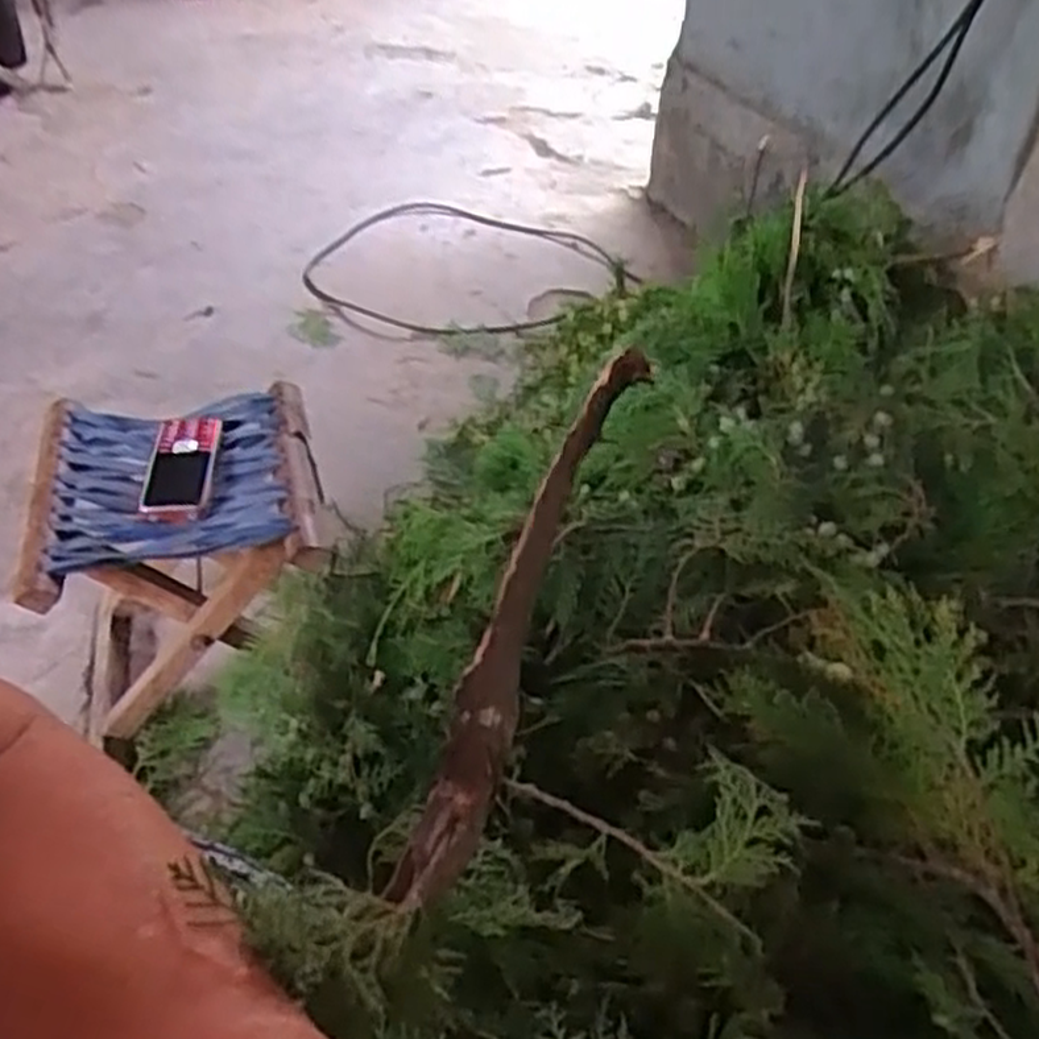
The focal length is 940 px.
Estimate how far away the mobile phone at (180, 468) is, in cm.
82.2
